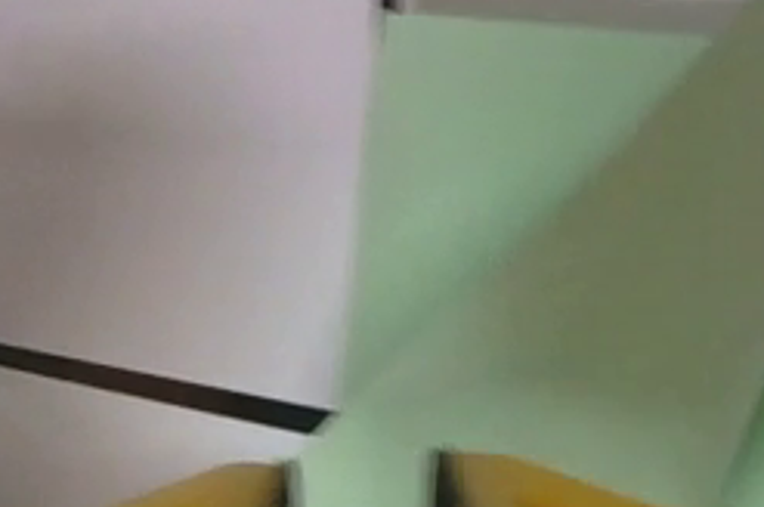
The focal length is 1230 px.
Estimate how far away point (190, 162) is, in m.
0.188
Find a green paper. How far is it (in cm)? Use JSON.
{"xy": [610, 353], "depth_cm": 14.2}
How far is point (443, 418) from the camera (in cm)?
15.7
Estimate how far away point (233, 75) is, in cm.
18.3
